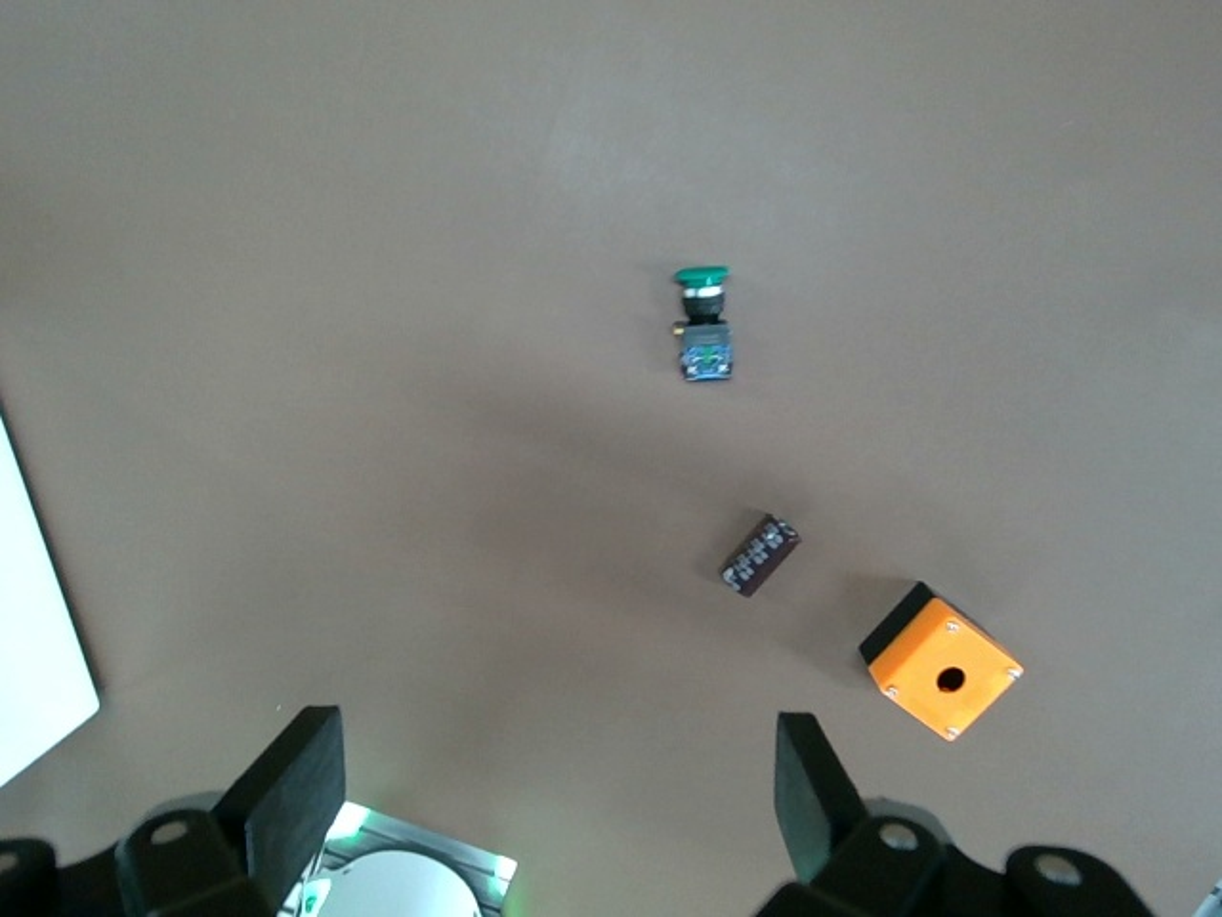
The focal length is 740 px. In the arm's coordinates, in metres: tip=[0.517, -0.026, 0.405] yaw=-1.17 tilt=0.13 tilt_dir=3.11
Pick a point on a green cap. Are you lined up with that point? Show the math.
Green cap: pixel (694, 277)
Where the gripper would land: (624, 414)
Gap right in the picture ~ 0.048 m
Gap up in the picture ~ 0.101 m
Picture right, in the arm's axes = (cos(yaw), sin(yaw)) = (cos(-1.17), sin(-1.17)) = (0.390, -0.921)
Picture up, in the arm's axes = (-sin(yaw), cos(yaw)) = (0.921, 0.390)
Move = gap right * picture right + gap up * picture up = 0.048 * (0.390, -0.921) + 0.101 * (0.921, 0.390) = (0.112, -0.005) m
Goal = tip + move = (0.517, -0.026) + (0.112, -0.005) = (0.629, -0.031) m
Distance to move = sqrt(0.112**2 + (-0.005)**2) = 0.112 m
Lined up (within 0.02 m)? 0.112 >= 0.02, so no
